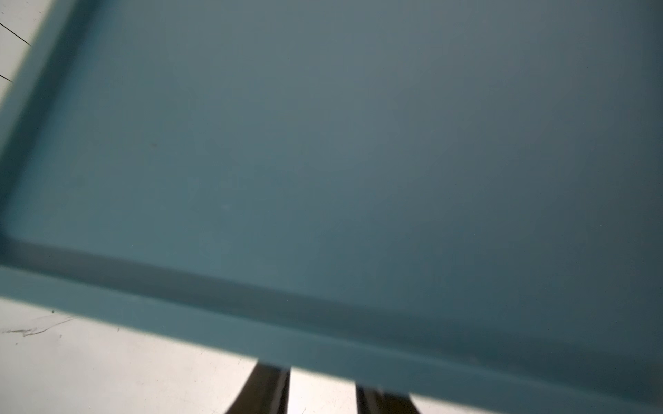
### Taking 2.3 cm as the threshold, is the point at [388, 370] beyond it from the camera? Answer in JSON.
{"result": true}

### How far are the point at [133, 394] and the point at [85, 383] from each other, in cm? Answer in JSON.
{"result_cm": 5.8}

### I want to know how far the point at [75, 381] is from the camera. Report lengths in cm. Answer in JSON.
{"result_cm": 25.4}

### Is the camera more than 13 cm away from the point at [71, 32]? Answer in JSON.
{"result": false}

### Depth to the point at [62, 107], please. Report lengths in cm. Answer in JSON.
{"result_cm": 6.2}

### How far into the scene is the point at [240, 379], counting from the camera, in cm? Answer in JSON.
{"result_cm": 24.4}

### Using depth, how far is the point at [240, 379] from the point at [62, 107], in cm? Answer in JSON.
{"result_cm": 26.6}

